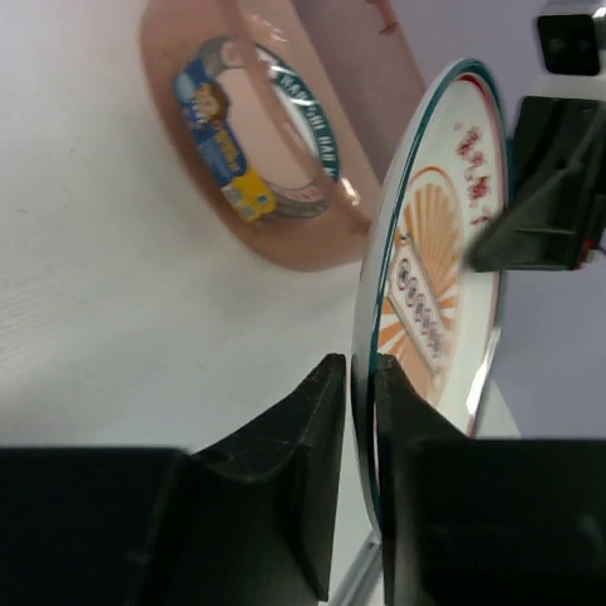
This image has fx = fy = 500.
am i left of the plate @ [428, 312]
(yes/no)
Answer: yes
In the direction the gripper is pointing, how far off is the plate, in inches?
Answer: 2.2 inches
